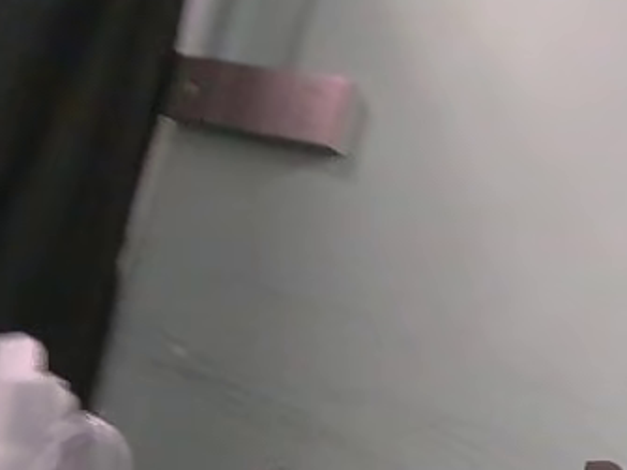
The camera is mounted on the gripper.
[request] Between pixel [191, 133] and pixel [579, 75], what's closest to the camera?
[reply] Pixel [579, 75]
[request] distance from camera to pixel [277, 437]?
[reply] About 88.9 centimeters
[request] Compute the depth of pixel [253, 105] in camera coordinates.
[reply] About 92.7 centimeters
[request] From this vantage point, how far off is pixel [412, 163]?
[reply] About 86.3 centimeters
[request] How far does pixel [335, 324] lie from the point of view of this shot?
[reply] About 87.8 centimeters
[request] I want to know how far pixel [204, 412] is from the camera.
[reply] About 93.8 centimeters
